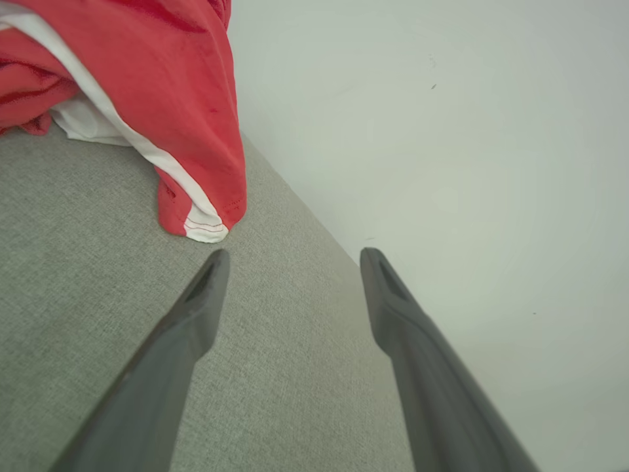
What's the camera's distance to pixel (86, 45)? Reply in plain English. 16.0 centimeters or so.
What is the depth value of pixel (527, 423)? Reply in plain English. 93.4 centimeters from the camera.
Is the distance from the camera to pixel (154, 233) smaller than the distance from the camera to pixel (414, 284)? Yep.
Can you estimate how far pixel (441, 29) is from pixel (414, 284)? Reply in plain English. Somewhere around 48.5 centimeters.
